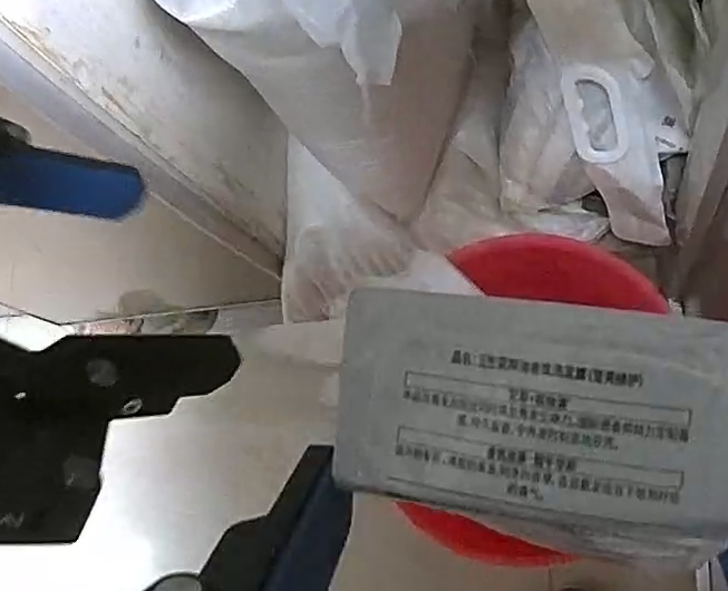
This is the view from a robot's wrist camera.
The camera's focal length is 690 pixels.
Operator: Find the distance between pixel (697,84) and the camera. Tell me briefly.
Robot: Pixel (697,84) sits about 30.7 centimetres away.
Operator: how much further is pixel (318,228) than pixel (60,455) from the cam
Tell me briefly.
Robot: 45.6 centimetres, approximately.
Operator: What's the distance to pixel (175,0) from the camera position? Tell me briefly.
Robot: 32.7 centimetres or so.
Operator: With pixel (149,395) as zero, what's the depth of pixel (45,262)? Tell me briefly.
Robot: 43.2 centimetres more distance.
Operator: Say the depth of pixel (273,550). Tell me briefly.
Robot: Roughly 8.6 centimetres from the viewpoint.
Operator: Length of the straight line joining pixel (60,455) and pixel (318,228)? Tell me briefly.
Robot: The distance is about 46.4 centimetres.
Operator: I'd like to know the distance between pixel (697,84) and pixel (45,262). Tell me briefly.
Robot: Roughly 54.7 centimetres in a straight line.
